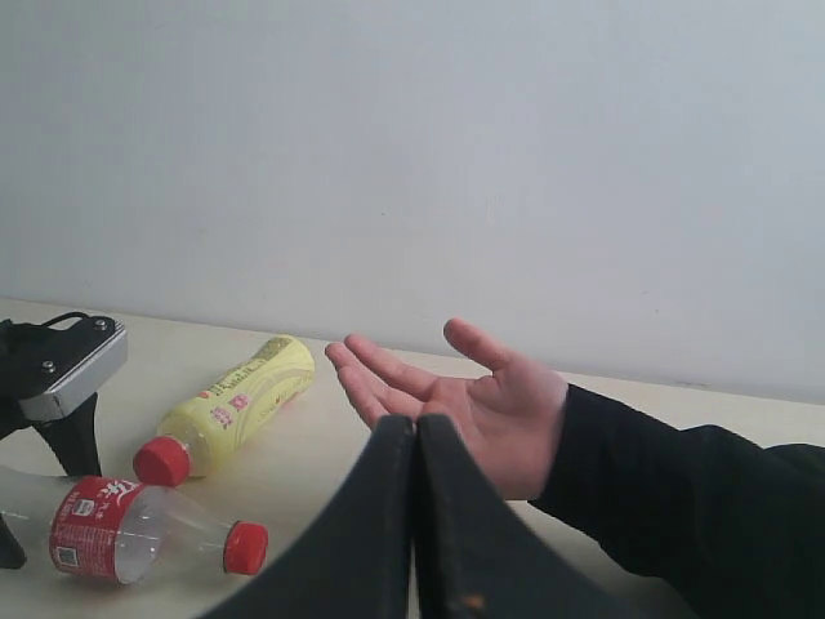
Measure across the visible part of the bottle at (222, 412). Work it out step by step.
Actual size ≈ 5.8 cm
Opposite edges: (204, 390), (245, 440)
Size in pixels = √((245 - 204)² + (440 - 390)²) = 65 px
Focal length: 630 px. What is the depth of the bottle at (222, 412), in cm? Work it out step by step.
Depth = focal length · actual size / size in pixels = 630 · 5.8 / 65 = 56.2 cm
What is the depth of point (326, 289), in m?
0.764
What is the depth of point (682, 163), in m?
0.626
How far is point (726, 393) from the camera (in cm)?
68.5
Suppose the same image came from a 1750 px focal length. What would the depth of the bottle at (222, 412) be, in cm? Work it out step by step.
Depth = focal length · actual size / size in pixels = 1750 · 5.8 / 65 = 156.2 cm
